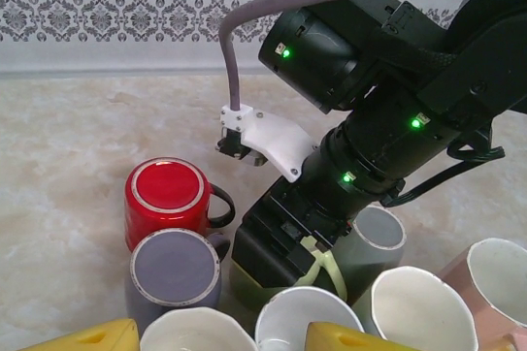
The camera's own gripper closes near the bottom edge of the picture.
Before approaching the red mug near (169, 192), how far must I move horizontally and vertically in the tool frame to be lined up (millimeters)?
left: 50; down: 81
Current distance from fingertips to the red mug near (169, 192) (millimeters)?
277
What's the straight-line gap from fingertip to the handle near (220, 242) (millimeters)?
268
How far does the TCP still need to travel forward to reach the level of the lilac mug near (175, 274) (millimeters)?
182
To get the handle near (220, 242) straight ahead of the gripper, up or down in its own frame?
down
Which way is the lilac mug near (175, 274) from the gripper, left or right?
left
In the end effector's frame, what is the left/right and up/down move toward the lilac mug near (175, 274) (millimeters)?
left: 38; down: 118
